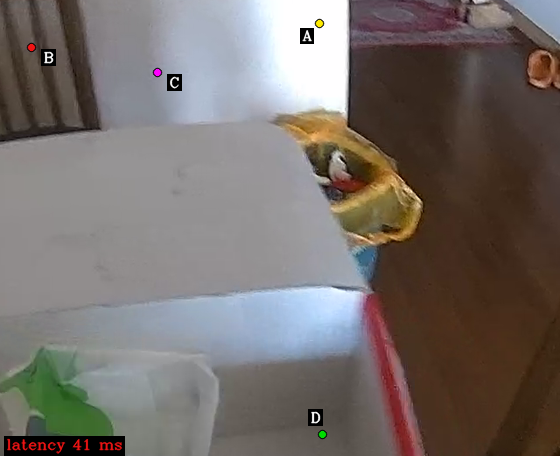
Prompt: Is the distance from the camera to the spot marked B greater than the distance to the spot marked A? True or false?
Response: false

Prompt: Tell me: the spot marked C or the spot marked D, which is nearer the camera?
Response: spot marked D

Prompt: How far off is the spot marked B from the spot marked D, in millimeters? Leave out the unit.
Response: 1024

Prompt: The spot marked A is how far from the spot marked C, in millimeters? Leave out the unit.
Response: 347

